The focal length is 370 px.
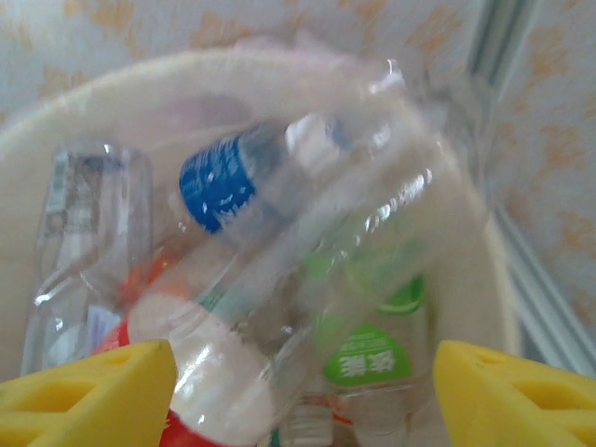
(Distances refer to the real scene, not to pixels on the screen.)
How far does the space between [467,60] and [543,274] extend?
0.884 feet

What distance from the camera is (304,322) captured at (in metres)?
0.170

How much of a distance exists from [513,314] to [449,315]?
4.5cm

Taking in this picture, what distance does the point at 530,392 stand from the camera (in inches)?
2.77

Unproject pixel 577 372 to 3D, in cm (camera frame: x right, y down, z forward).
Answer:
(27.7, 15.2, 36.2)

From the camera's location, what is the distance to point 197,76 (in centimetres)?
20.4

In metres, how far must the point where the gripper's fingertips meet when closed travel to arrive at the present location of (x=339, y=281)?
0.077

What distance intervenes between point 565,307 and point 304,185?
395 mm

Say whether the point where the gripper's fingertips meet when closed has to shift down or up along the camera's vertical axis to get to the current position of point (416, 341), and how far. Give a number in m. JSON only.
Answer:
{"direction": "down", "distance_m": 0.022}

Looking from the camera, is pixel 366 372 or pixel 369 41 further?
pixel 369 41

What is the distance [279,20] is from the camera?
32.3 centimetres

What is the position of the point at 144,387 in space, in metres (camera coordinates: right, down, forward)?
(-0.034, 0.036, 0.078)

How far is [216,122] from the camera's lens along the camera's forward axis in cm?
23.6

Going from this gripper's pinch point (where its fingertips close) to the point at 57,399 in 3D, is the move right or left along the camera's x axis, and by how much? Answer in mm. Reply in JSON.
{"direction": "left", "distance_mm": 48}

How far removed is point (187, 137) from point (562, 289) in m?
0.448

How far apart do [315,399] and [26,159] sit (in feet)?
0.688

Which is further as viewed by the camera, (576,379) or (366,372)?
(366,372)

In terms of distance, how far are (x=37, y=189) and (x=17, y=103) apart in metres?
0.172

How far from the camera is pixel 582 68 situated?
1.018 ft

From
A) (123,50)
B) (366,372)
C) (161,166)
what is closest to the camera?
(366,372)

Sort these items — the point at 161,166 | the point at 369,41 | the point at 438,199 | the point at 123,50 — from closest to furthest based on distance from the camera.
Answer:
the point at 438,199 < the point at 161,166 < the point at 123,50 < the point at 369,41

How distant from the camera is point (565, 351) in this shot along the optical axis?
37.1 centimetres

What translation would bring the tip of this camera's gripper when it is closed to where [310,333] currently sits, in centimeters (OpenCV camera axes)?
(0.4, 1.8, 7.6)

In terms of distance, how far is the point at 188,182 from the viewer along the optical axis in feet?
0.659

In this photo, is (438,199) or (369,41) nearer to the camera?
(438,199)

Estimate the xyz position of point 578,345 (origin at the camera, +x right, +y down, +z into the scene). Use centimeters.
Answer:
(29.5, 13.4, 38.4)

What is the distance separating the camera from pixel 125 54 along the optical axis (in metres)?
0.311
